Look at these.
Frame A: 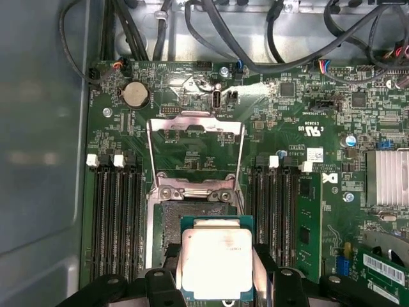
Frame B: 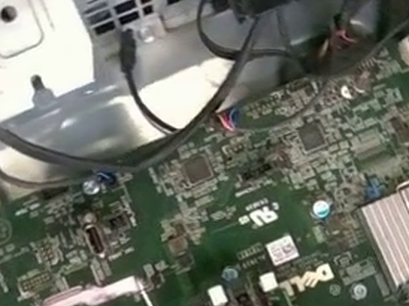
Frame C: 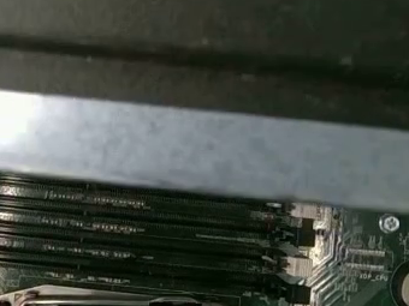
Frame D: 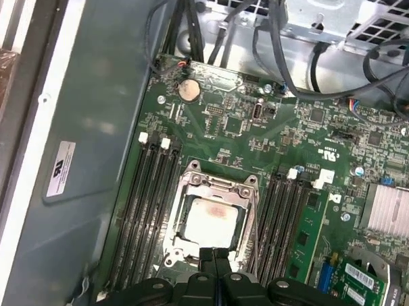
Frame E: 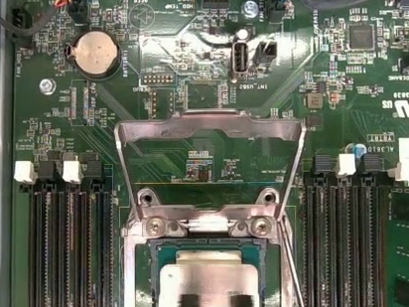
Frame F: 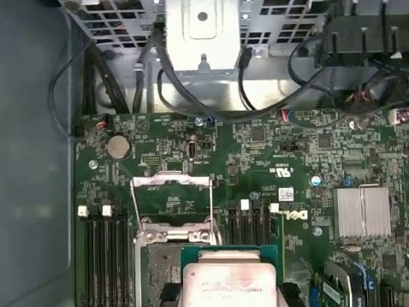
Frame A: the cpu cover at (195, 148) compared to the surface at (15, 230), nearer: surface at (15, 230)
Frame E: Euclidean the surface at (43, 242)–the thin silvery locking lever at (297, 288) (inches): 5
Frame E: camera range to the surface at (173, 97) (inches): 7
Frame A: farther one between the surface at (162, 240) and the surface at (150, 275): surface at (162, 240)
